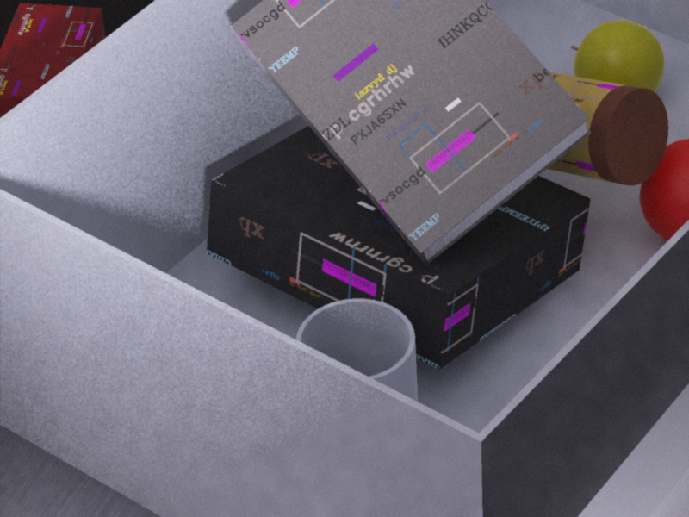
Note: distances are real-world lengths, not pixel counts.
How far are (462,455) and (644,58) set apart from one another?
560mm

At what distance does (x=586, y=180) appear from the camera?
1.83 m

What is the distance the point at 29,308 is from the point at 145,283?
13.0 centimetres

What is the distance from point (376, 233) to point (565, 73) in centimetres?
31.6

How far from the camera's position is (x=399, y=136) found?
163.3 centimetres

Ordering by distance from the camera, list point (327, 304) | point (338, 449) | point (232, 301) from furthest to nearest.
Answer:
point (232, 301) > point (327, 304) > point (338, 449)

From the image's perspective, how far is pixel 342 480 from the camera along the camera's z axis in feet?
4.78

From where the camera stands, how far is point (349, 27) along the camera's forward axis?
5.434 ft

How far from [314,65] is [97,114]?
0.470 feet

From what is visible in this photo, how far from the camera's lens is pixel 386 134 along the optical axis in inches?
64.34

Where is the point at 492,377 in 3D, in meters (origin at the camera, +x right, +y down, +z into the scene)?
(0.097, 0.079, 1.689)

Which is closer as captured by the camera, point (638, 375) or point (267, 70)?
point (638, 375)

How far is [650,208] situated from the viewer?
1.74m

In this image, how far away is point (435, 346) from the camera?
164.1cm

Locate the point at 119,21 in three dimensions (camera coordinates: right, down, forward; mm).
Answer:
(-206, -217, 2343)

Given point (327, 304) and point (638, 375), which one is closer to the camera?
point (638, 375)

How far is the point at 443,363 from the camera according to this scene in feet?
5.40
